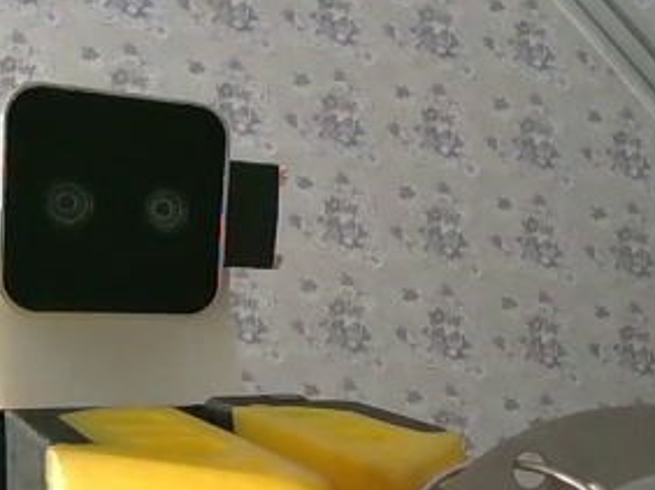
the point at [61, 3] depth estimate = 76.9 cm
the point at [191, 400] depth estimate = 18.0 cm
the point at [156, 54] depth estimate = 77.3 cm
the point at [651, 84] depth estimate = 80.4 cm
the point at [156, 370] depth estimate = 17.9 cm
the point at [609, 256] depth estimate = 79.9 cm
